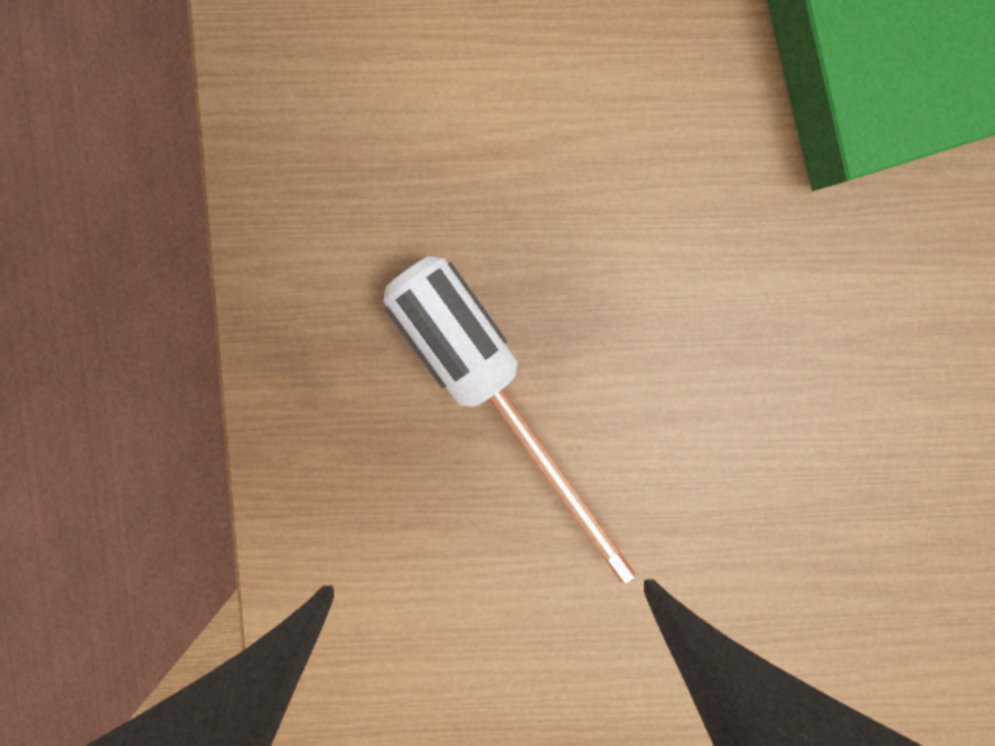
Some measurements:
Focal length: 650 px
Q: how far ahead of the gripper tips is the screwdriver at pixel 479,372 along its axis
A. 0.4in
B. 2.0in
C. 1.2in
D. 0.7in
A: B
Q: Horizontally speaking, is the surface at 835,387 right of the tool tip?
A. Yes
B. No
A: A
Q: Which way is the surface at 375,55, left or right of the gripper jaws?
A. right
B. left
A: B
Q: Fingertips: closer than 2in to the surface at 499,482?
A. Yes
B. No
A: B
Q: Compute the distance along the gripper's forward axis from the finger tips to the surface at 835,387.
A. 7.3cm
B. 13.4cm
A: A
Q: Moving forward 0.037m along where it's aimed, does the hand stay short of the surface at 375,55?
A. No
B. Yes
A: B
